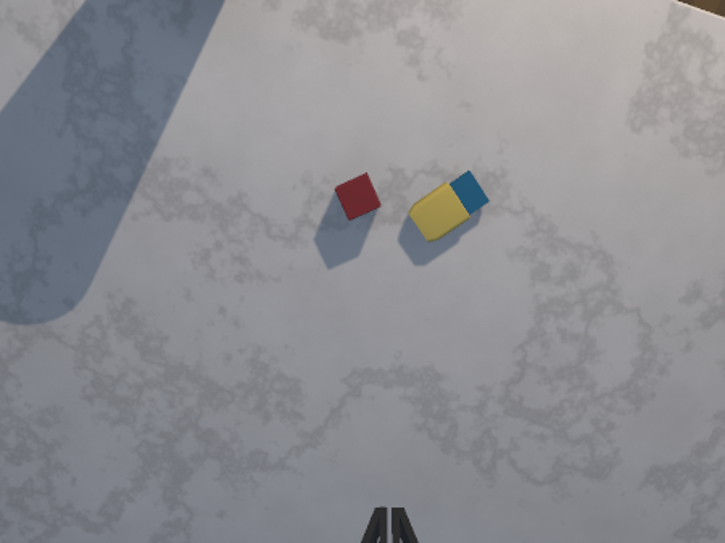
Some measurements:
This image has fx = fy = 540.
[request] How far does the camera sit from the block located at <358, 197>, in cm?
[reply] Around 33.2 cm.
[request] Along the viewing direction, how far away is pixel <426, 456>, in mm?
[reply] The depth is 397 mm.
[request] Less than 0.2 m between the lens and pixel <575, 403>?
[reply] no
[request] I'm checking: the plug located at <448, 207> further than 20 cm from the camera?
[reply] yes
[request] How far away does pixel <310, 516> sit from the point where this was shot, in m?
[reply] It's roughly 0.412 m from the lens.
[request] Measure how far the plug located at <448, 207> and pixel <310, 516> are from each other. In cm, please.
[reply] ~25.8 cm
